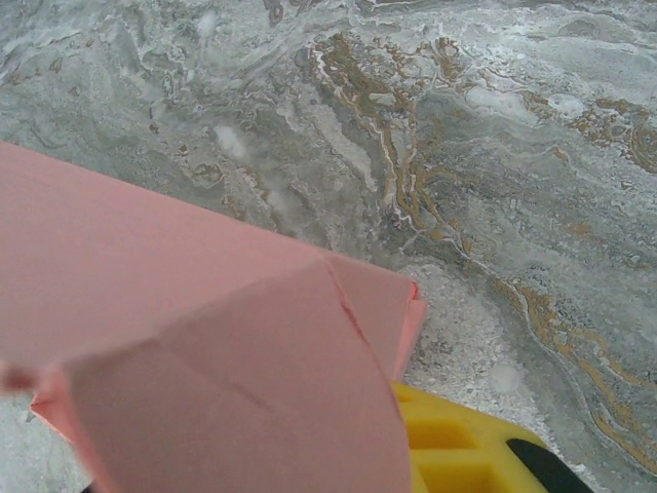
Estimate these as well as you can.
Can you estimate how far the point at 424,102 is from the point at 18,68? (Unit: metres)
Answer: Approx. 0.352 metres.
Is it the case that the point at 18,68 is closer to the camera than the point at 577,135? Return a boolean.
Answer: False
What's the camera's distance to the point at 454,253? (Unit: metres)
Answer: Approx. 0.190 metres.
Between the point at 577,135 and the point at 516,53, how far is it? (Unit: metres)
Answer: Approx. 0.058 metres.
